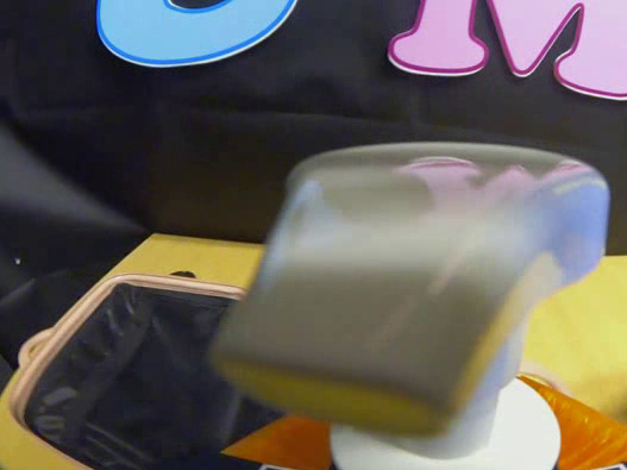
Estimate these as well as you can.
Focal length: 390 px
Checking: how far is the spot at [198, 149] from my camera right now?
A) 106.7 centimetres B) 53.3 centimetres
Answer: B) 53.3 centimetres
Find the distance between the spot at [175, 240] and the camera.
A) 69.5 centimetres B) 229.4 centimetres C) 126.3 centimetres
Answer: A) 69.5 centimetres
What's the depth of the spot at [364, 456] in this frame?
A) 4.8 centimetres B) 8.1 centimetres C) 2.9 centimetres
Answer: B) 8.1 centimetres
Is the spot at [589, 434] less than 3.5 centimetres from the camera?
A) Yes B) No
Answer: B) No
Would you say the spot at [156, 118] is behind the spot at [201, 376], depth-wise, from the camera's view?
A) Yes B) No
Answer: A) Yes
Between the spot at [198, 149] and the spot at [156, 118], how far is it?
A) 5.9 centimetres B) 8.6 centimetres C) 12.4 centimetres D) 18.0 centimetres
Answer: B) 8.6 centimetres
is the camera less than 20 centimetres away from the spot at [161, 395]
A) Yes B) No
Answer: B) No
